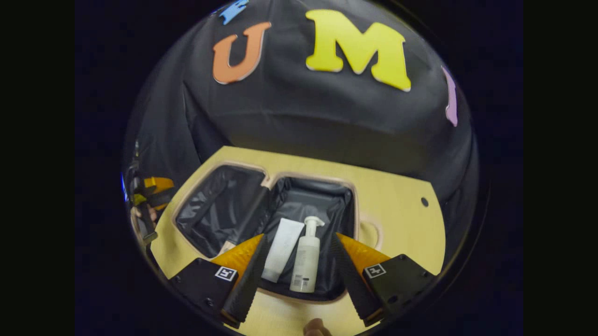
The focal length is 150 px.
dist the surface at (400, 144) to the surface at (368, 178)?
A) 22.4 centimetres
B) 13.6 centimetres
A) 22.4 centimetres
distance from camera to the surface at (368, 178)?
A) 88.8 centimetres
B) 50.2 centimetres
B) 50.2 centimetres
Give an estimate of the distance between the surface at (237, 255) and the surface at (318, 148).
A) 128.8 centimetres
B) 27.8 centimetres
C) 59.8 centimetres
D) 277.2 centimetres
C) 59.8 centimetres
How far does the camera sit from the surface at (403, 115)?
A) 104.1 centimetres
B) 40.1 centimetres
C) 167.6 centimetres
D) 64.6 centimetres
B) 40.1 centimetres
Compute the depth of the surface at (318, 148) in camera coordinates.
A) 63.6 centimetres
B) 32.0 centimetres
A) 63.6 centimetres
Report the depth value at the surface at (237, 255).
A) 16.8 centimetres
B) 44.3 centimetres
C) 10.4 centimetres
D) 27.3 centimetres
C) 10.4 centimetres
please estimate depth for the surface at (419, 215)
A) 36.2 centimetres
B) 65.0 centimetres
A) 36.2 centimetres
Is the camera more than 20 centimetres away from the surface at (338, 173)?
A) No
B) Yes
B) Yes
